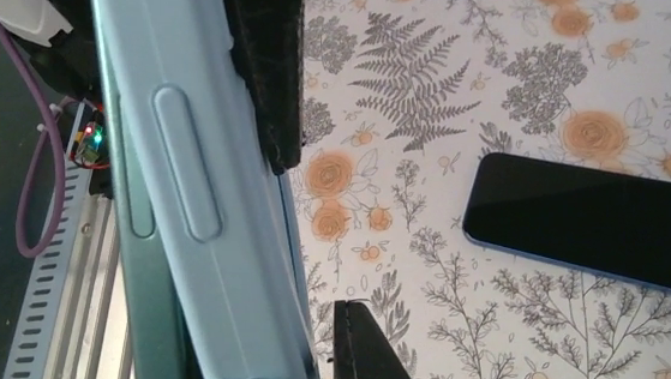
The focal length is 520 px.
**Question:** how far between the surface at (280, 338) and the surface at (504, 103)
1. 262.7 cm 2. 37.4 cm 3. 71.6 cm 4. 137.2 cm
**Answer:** 2. 37.4 cm

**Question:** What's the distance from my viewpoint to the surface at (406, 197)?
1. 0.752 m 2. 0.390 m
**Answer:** 2. 0.390 m

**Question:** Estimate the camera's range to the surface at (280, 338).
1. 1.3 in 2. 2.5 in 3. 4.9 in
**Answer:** 2. 2.5 in

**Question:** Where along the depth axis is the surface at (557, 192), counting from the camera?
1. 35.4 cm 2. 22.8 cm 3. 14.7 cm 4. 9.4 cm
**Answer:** 1. 35.4 cm

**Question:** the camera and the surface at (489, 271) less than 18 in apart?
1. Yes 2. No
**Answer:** 1. Yes

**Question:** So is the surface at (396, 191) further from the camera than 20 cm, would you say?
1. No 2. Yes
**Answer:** 2. Yes

